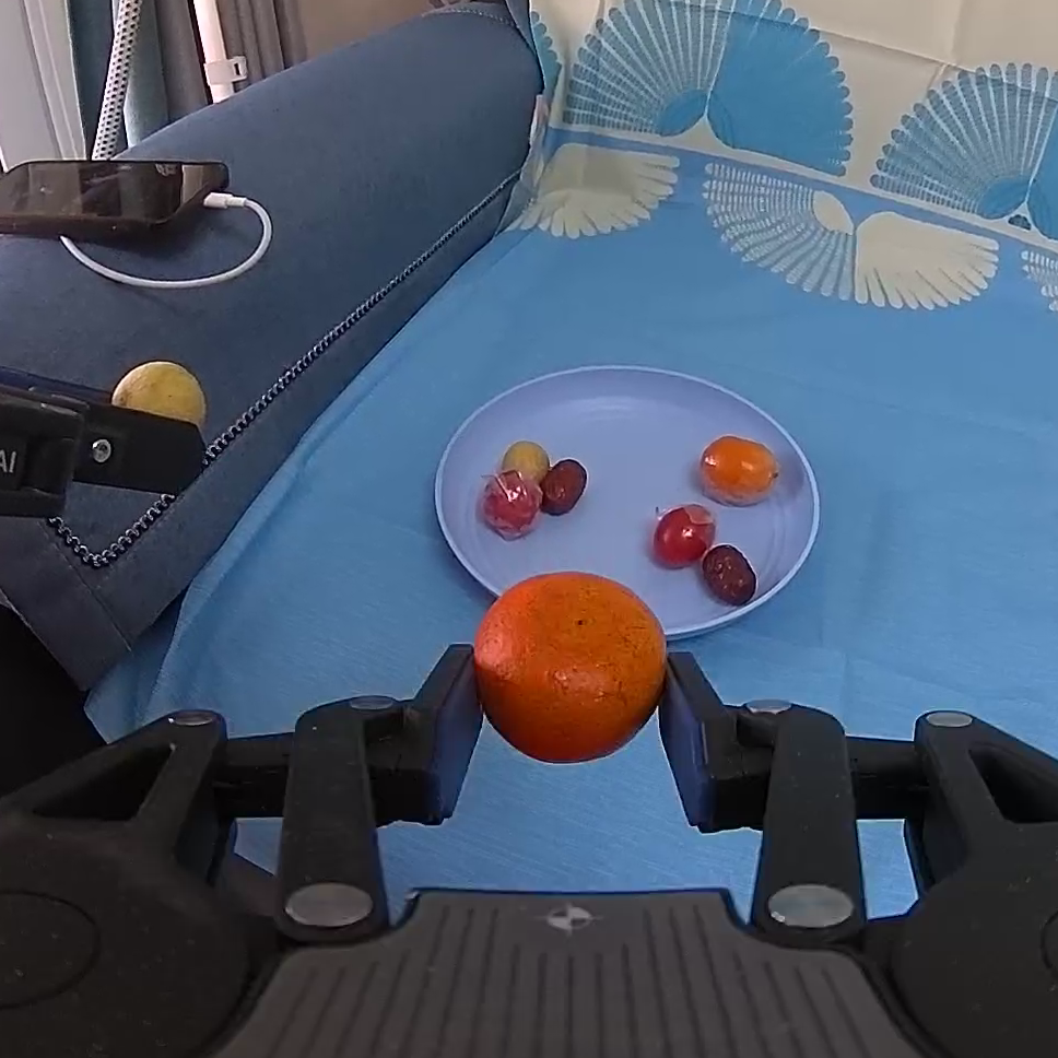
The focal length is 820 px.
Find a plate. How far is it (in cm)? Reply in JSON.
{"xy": [636, 427], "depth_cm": 47.9}
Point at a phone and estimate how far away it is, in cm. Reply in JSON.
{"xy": [54, 196], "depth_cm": 36.8}
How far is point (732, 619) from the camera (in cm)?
35.8
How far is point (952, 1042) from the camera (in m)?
0.040
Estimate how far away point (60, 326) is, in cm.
32.7
